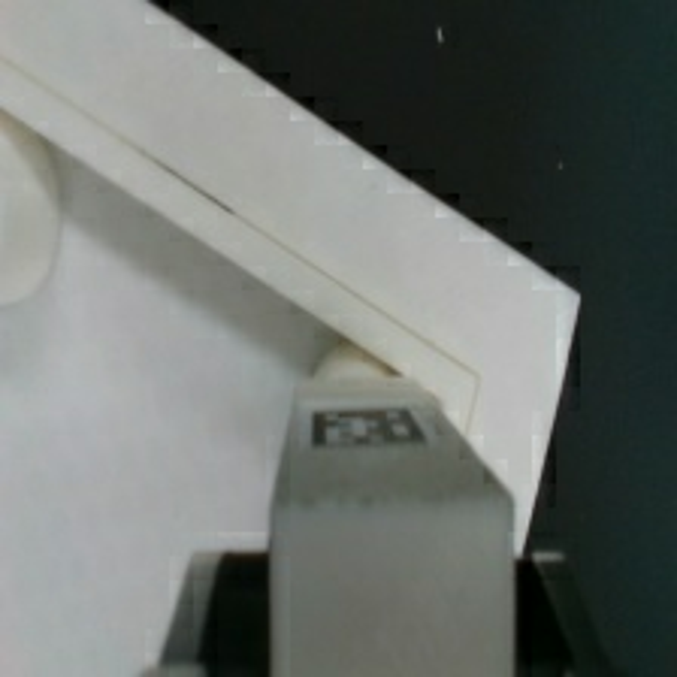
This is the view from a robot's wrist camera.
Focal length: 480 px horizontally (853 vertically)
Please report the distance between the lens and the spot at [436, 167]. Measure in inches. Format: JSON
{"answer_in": 5.9}

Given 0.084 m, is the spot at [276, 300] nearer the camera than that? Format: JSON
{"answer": false}

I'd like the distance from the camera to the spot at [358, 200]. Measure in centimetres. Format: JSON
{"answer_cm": 12.1}

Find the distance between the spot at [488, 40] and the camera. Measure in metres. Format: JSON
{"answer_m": 0.147}

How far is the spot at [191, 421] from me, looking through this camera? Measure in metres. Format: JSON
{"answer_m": 0.154}

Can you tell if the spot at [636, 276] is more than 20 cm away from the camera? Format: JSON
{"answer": false}

